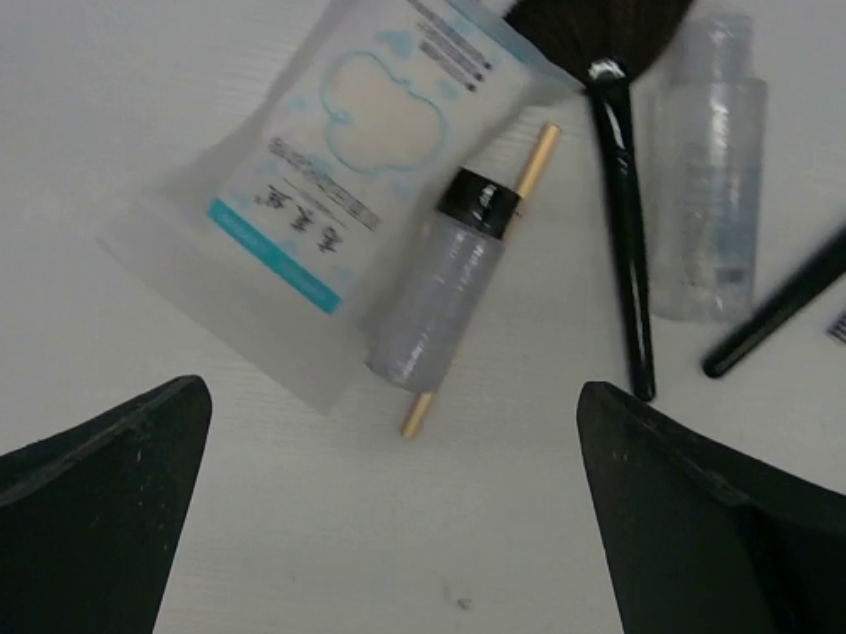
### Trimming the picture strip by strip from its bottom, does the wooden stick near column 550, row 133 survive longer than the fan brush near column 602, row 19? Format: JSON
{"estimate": "no"}

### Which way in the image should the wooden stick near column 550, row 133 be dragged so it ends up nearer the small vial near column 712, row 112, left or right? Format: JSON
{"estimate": "right"}

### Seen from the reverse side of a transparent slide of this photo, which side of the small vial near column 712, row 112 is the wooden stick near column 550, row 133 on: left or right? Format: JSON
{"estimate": "right"}

